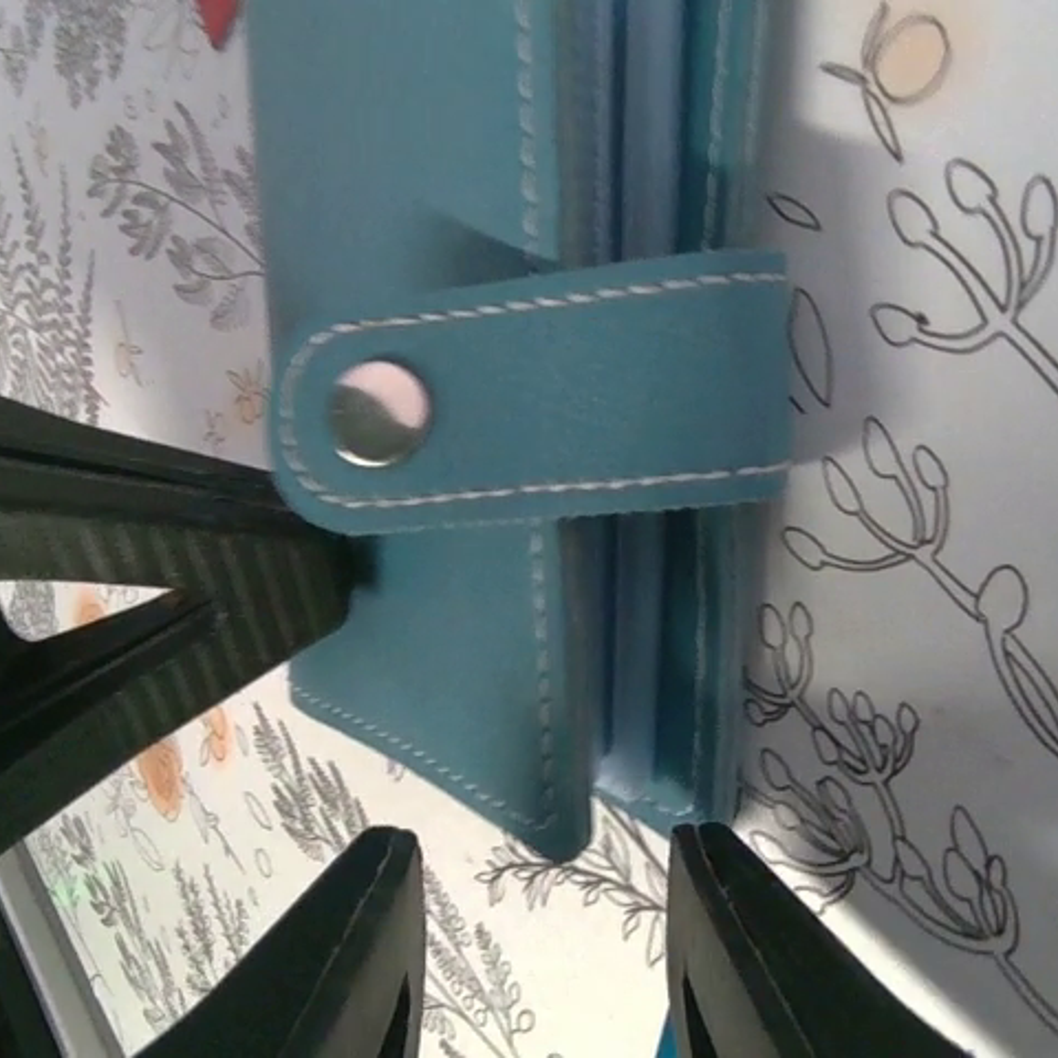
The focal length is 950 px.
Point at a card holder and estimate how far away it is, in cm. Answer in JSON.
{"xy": [532, 391], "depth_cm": 8.3}
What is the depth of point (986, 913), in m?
0.09
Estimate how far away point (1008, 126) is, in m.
0.08
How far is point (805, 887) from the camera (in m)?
0.10
